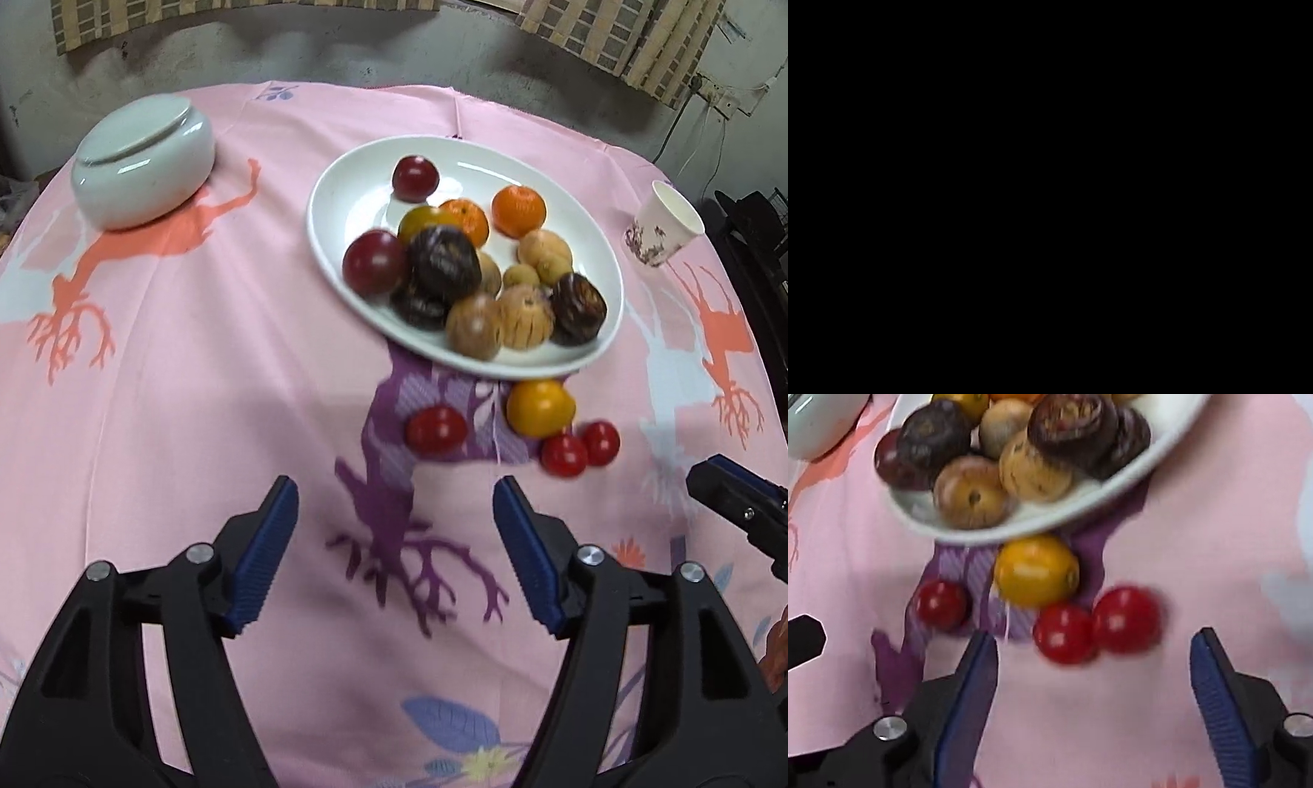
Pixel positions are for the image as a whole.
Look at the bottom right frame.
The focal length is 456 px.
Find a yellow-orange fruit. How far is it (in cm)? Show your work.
Pixel: (1036, 571)
Opposite edges: (993, 582), (1078, 565)
Size in the image = √((1078 − 993)² + (582 − 565)²) = 87 px
True size ≈ 4.2 cm
Distance = focal length × true size ÷ size in the image = 456 × 4.2 ÷ 87 = 22.0 cm
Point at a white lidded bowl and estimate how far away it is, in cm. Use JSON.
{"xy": [818, 397], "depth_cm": 37.4}
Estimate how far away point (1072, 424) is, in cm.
20.2
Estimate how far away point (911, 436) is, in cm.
24.3
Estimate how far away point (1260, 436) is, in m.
0.219
